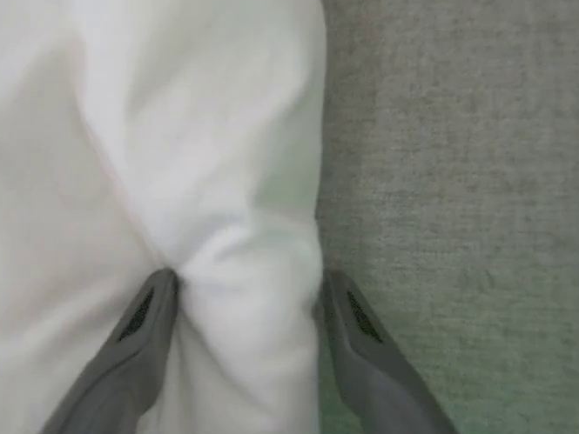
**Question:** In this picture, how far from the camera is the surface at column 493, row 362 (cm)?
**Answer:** 9.7

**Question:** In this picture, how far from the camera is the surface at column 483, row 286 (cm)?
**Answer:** 9.8

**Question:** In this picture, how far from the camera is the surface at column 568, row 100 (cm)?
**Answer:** 9.9

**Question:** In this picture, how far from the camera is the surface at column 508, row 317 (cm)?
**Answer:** 9.7

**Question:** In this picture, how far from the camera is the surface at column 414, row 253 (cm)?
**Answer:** 10.1

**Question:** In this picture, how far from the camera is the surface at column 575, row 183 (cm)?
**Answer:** 9.6

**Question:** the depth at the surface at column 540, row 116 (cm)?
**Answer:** 9.9

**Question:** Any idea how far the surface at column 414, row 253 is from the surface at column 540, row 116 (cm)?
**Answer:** 4.1

